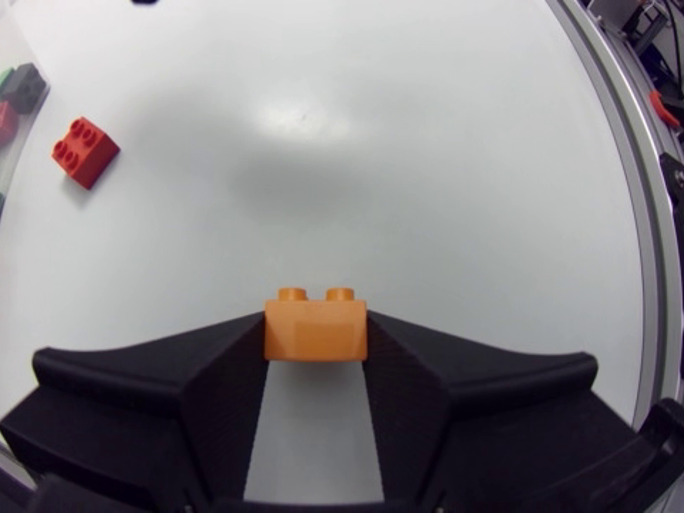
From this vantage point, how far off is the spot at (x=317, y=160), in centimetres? About 15.6 cm.
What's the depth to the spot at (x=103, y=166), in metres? About 0.142 m.
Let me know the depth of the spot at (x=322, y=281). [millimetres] About 142 mm.
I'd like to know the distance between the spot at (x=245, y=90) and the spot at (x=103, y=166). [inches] About 3.8 in.
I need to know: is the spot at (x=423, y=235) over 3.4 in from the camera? Yes.
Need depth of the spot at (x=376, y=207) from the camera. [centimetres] About 15.2 cm.
